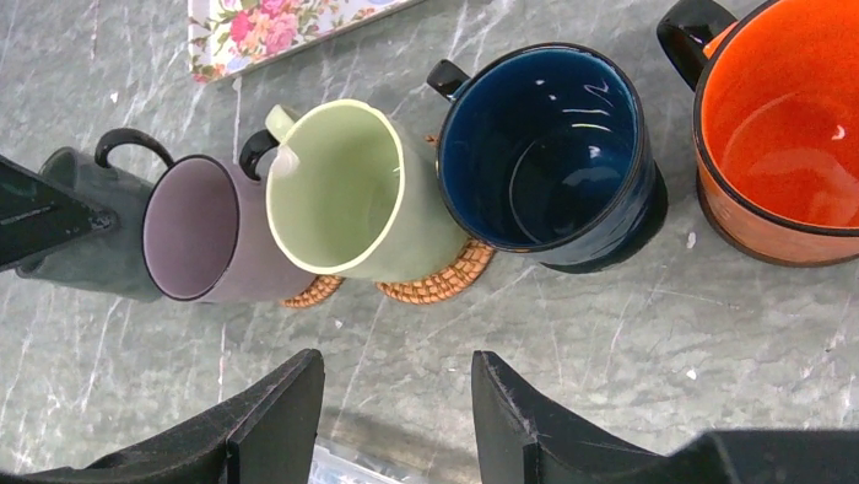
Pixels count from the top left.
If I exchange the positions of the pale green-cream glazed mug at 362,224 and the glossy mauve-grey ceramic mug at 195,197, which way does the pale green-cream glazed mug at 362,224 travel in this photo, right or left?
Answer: left
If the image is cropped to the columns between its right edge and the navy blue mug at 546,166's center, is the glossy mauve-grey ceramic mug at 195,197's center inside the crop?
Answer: no
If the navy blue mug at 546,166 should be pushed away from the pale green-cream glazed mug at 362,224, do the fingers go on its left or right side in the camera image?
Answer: left
